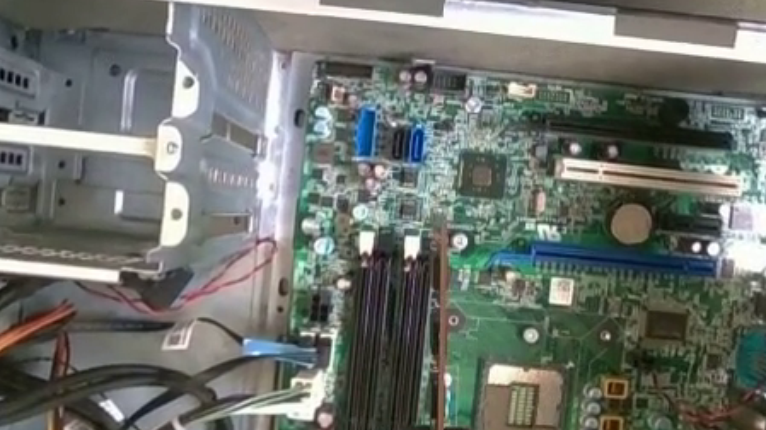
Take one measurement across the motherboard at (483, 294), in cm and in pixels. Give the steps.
Actual span ≈ 23.4 cm
Edge pixels: (294, 276), (761, 321)
Span in pixels = sqrt((761 - 294)^2 + (321 - 276)^2) = 469 px
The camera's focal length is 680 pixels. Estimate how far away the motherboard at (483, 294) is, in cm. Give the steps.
Distance = focal length * actual span / span in pixels = 680 * 23.4 / 469 = 33.9 cm
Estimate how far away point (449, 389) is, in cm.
33.5
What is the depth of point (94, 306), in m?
0.34
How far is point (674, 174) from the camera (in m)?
0.32
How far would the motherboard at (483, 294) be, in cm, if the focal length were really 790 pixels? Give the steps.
Distance = focal length * actual span / span in pixels = 790 * 23.4 / 469 = 39.4 cm
